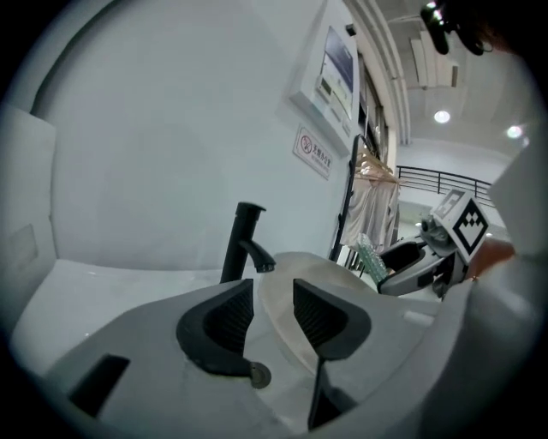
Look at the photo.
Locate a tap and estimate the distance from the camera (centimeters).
(242, 244), 20.5 centimeters
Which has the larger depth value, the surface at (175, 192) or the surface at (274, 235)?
The surface at (274, 235).
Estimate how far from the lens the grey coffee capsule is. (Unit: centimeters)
No grey coffee capsule in this image.
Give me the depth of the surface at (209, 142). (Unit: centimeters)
24.2 centimeters.
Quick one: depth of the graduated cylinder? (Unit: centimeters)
Not in this picture.
